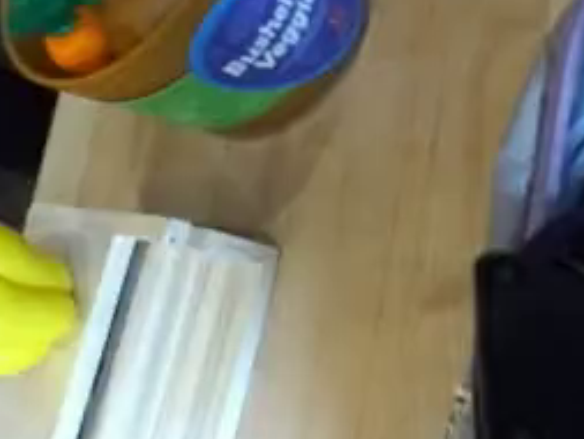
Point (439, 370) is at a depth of 32 cm.
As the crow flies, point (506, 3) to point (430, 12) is 4 cm.
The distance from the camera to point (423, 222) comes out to 34 cm.
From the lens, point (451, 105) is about 35 cm away.
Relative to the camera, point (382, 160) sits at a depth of 36 cm.
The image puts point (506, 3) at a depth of 35 cm.
